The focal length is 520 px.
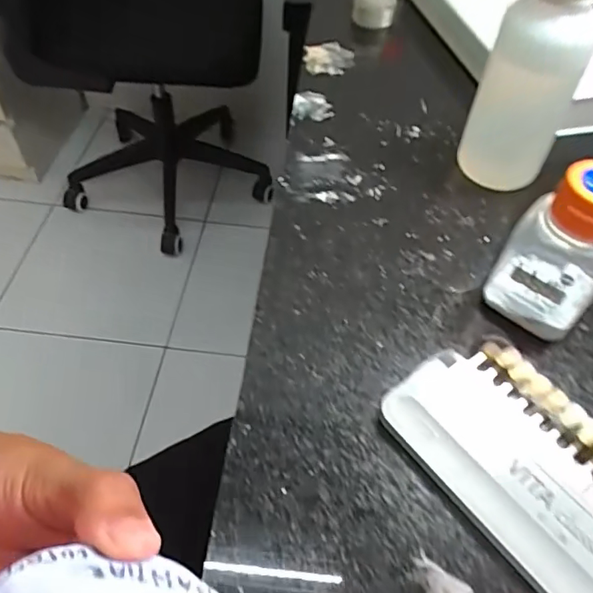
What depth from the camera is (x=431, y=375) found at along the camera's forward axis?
222mm

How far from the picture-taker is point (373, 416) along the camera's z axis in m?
0.21

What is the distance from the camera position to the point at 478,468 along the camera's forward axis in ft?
0.64

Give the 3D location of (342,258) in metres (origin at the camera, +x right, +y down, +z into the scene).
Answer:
(0.024, -0.019, 0.266)

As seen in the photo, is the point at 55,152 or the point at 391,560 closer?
the point at 391,560

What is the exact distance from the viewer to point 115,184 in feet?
4.66

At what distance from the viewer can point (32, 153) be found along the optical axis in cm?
145.4

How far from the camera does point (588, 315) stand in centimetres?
25.0

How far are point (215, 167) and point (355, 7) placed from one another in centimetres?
102.4

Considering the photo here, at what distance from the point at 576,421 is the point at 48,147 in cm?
154.4

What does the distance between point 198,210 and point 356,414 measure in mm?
1298

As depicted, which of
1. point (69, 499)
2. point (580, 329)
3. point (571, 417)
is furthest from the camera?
point (580, 329)

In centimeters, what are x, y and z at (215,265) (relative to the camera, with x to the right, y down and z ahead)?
(-21.7, -8.2, 141.6)

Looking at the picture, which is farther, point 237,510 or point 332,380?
point 332,380

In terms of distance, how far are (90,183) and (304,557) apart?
1419 mm

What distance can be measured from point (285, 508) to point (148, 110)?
1.52 metres

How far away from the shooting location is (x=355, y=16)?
43.4 centimetres

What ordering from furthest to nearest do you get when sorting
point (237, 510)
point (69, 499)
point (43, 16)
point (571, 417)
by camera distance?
point (43, 16) > point (571, 417) > point (237, 510) > point (69, 499)

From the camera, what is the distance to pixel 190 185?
4.751 feet

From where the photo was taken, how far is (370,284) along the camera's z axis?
0.26 m

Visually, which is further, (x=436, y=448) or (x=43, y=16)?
(x=43, y=16)

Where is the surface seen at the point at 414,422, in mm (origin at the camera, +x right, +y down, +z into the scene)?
(47, 50, 204)

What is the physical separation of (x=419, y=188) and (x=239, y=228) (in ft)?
3.69
